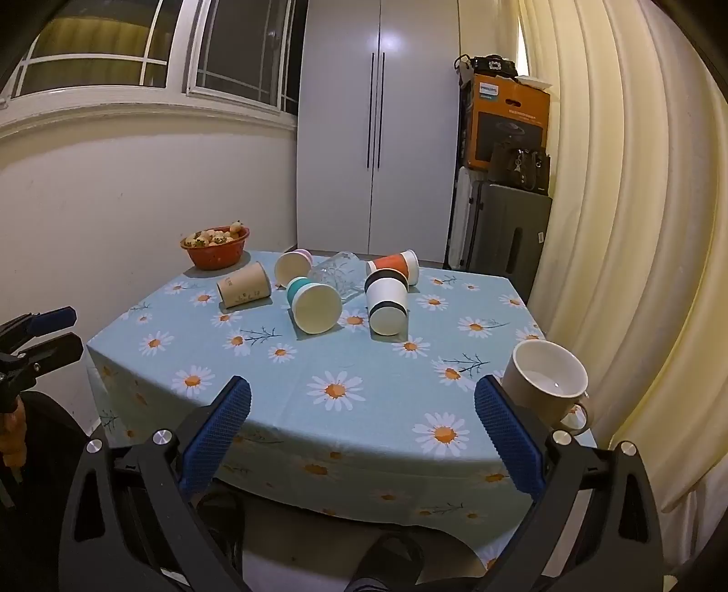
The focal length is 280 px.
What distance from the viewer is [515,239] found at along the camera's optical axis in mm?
1130

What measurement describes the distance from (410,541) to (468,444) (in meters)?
0.399

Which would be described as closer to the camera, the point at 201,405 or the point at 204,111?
the point at 201,405

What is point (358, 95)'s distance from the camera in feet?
4.486

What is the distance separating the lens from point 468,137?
1237mm

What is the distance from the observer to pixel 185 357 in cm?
33.9

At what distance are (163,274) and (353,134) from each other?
133.5 cm

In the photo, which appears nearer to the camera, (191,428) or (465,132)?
(191,428)

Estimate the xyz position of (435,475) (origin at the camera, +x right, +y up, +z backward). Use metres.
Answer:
(0.077, -0.178, -0.242)

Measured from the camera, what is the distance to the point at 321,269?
0.484 m

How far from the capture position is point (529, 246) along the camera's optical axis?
3.692 feet

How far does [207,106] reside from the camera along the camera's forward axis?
29.55 inches

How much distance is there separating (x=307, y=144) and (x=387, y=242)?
2.758 feet

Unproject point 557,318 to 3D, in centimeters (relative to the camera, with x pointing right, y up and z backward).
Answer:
(84.3, -6.7, -98.0)

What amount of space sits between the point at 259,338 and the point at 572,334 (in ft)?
3.676

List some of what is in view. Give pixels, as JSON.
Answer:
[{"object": "mug", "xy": [548, 385]}]

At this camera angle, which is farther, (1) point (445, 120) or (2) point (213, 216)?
(1) point (445, 120)

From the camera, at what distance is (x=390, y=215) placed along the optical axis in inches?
67.21
